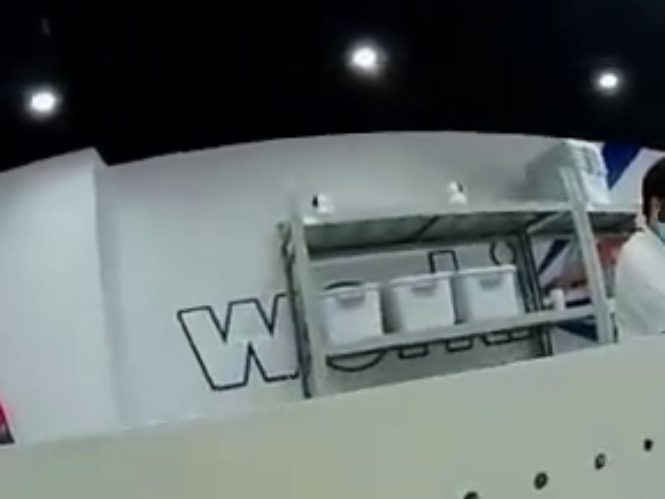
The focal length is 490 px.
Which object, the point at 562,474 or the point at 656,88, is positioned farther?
the point at 656,88

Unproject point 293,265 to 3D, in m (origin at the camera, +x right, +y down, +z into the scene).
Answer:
(-0.211, 0.086, 2.633)

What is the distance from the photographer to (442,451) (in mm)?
129

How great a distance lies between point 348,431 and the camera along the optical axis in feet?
0.416

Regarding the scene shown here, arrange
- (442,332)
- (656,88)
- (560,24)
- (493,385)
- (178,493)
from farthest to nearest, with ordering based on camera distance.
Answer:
(656,88)
(560,24)
(442,332)
(493,385)
(178,493)

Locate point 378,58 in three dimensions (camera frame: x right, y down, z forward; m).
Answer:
(0.274, -1.139, 2.712)

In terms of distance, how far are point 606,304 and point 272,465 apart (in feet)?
8.325

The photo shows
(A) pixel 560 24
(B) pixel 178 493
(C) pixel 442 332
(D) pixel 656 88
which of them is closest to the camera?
(B) pixel 178 493

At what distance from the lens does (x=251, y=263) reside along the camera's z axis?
2.665m

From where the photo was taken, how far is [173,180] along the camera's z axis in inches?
108.18

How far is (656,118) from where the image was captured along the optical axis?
11.420 feet

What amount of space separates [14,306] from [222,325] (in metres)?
1.129

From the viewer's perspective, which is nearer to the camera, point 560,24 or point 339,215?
point 339,215

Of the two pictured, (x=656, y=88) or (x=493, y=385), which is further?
(x=656, y=88)

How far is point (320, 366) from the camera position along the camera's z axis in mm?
2004

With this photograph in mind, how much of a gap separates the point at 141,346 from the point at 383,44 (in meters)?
2.193

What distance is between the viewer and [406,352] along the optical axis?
2.606 m

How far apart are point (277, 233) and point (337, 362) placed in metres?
0.798

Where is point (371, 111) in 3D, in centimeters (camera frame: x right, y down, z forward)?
(26.1, -92.7, 314.8)

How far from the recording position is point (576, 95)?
3259 millimetres

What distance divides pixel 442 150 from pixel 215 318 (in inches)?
71.00

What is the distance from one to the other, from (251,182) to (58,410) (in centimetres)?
164.2

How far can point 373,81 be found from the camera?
9.774 feet
